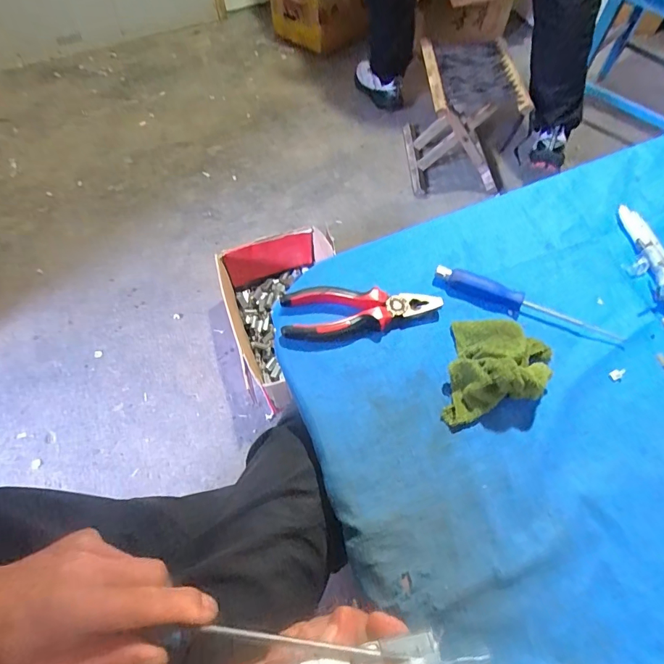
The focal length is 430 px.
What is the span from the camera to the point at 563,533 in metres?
0.340

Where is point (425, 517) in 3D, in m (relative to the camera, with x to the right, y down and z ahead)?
(0.076, 0.150, 0.348)

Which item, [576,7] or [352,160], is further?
[352,160]

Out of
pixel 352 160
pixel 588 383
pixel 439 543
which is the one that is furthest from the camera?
pixel 352 160

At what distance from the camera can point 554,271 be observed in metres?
0.468

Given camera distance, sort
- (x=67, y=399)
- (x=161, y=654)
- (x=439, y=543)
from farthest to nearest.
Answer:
(x=67, y=399) → (x=439, y=543) → (x=161, y=654)

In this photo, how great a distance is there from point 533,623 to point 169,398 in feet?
3.033

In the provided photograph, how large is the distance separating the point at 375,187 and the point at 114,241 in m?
0.838

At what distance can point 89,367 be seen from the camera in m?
1.083

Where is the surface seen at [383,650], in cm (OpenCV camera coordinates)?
(3.1, 19.2, 25.9)

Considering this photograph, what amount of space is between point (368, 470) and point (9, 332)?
46.32 inches

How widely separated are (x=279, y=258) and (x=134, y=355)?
1.471ft

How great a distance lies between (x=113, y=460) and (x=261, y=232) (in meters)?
0.747

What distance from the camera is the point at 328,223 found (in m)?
1.368

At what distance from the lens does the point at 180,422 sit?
3.404ft

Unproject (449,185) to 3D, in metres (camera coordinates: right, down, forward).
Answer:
(0.391, -0.490, 1.431)

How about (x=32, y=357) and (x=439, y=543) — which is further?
(x=32, y=357)

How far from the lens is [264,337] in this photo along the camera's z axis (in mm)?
1102

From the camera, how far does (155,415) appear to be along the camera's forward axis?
1037mm

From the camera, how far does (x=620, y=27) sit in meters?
1.466

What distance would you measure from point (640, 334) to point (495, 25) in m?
1.835

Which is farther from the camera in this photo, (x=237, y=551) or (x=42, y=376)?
(x=42, y=376)

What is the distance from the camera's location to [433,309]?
1.407ft
